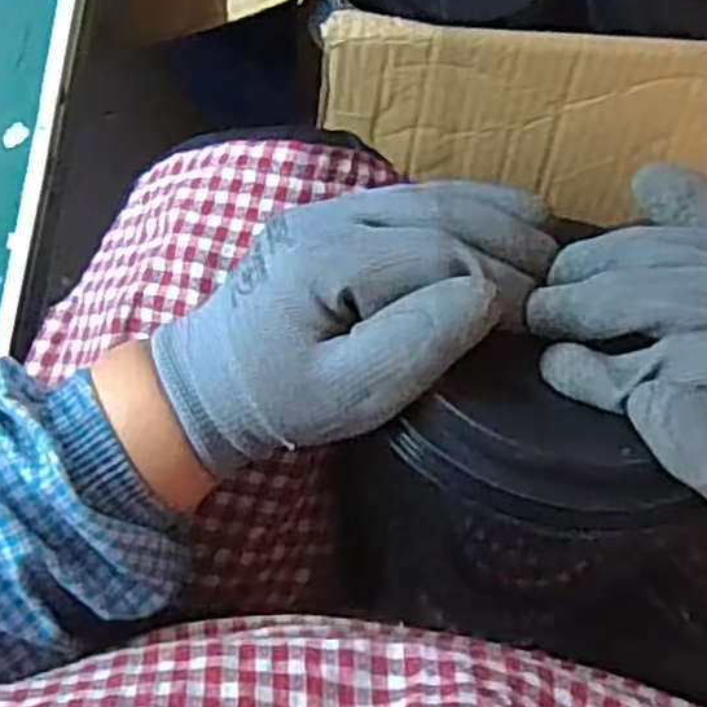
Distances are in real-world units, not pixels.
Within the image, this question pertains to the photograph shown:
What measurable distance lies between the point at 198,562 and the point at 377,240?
154 millimetres

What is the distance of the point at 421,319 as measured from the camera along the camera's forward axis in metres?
0.28

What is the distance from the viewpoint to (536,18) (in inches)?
21.78

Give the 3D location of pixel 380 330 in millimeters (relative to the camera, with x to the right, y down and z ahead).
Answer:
(6, -8, 288)

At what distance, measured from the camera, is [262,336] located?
29.7cm

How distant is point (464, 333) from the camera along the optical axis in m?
0.28

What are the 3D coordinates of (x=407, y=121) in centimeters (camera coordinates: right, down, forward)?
(2.9, -13.8, 54.9)

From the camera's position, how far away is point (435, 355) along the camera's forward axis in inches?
11.28

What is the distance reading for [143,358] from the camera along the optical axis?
32.2 centimetres

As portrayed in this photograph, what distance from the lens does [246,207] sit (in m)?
0.37

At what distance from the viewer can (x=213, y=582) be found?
1.195ft

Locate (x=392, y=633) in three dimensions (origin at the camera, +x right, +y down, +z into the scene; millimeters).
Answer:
(10, 94, 329)

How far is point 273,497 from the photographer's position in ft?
1.21
